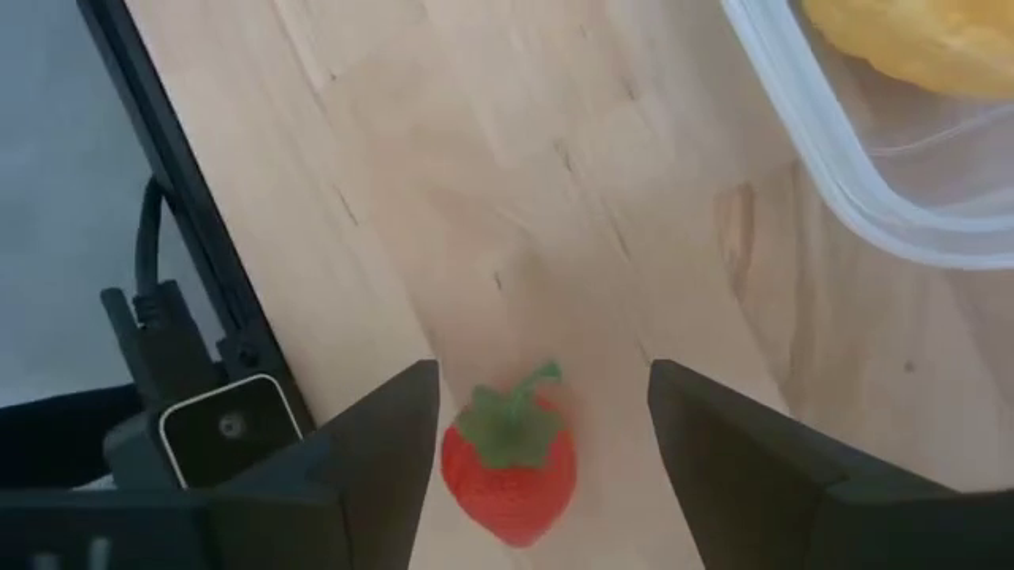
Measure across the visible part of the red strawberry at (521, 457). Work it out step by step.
True size ~ 3.8 cm
Opposite edges: (442, 472), (574, 448)
Apparent size = sqrt((574 - 442)**2 + (472 - 448)**2) = 134 px
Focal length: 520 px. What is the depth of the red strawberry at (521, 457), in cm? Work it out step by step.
Distance = focal length * true size / apparent size = 520 * 3.8 / 134 = 14.7 cm
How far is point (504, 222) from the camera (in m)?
0.15
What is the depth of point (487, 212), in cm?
15.4
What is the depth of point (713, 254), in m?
0.14
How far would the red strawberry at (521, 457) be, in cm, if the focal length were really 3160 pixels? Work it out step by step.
Distance = focal length * true size / apparent size = 3160 * 3.8 / 134 = 89.6 cm
